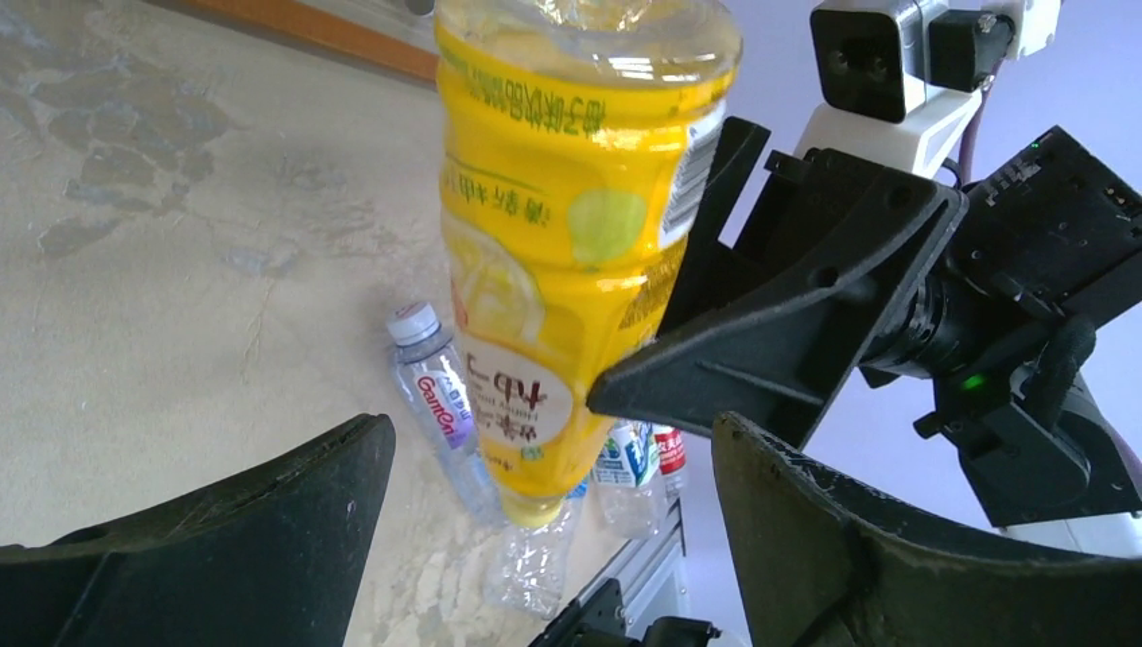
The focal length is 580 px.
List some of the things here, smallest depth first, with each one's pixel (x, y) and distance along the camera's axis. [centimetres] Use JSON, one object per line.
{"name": "clear plastic water bottle", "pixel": [427, 368], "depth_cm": 38.1}
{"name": "clear plastic water bottle", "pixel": [527, 573], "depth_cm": 52.3}
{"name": "clear plastic water bottle", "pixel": [629, 484], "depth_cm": 60.2}

